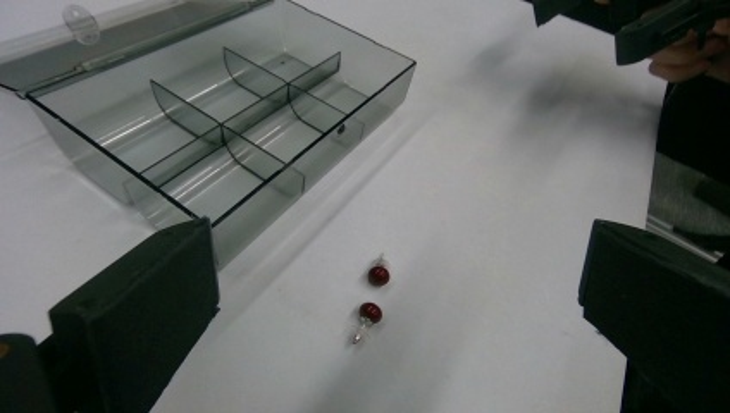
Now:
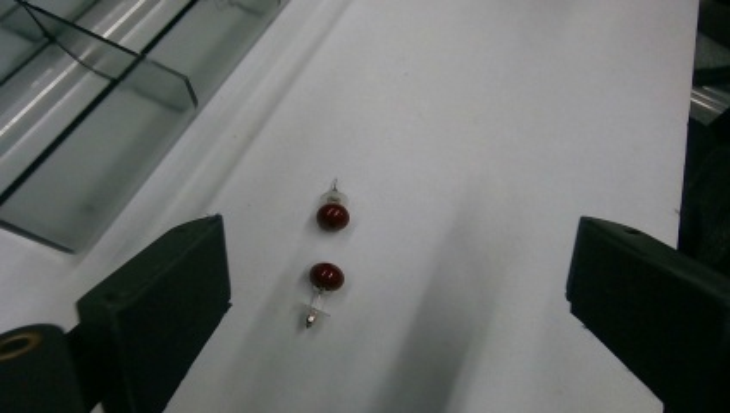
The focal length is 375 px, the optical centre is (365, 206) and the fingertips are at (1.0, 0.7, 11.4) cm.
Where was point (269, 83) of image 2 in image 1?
[345, 187]
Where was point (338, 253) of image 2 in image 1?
[380, 299]
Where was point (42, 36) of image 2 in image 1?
[220, 142]
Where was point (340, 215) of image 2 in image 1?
[383, 275]
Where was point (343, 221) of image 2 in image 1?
[385, 279]
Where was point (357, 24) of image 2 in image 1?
[406, 159]
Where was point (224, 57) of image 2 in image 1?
[322, 167]
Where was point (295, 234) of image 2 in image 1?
[351, 284]
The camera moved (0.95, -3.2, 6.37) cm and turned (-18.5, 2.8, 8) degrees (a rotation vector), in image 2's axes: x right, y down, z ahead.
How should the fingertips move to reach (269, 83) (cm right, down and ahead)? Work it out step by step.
Same point in image 1: (345, 187)
Lens distortion: small
Corrected for the turn = (345, 187) rotated by (18.5, -2.8, -8) degrees = (313, 64)
Shift in x = 313 - 269 = 44 px
Pixels from centre = 313 - 365 = -52 px
Depth = (focal length · move right - pixels from centre · move ahead) / shift = (375 · 0.95 - (-52) · 6.37) / 44 = (356.25 - (-331.24)) / 44 = 687.49 / 44 = 15.6 cm
Right of the camera = (x - centre x) · depth / focal length = (269 - 365) · 15.6 / 375 = -4.0 cm
Down from the camera = (y - centre y) · depth / focal length = (83 - 206) · 15.6 / 375 = -5.1 cm
From the fingertips = (right, down, depth) - fingertips = (-4.0, -5.1, 15.6) - (1.0, 0.7, 11.4) = (-5.0, -5.8, 4.2) cm
Between the fingers? no
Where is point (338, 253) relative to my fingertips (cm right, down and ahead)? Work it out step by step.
Same point in image 1: (380, 299)
Lens distortion: small
Corrected for the turn = (380, 299) rotated by (18.5, -2.8, -8) degrees = (366, 175)
Shift in y = 175 - 253 = -78 px
Pixels from centre = 175 - 206 = -31 px
Depth = (focal length · move down - pixels from centre · move ahead) / shift = (375 · (-3.2) - (-31) · 6.37) / (-78) = (-1200 - (-197.47)) / (-78) = -1002.53 / (-78) = 12.9 cm
Right of the camera = (x - centre x) · depth / focal length = (338 - 365) · 12.9 / 375 = -0.9 cm
Down from the camera = (y - centre y) · depth / focal length = (253 - 206) · 12.9 / 375 = 1.6 cm
From the fingertips = (right, down, depth) - fingertips = (-0.9, 1.6, 12.9) - (1.0, 0.7, 11.4) = (-1.9, 0.9, 1.5) cm
Between the fingers? maybe
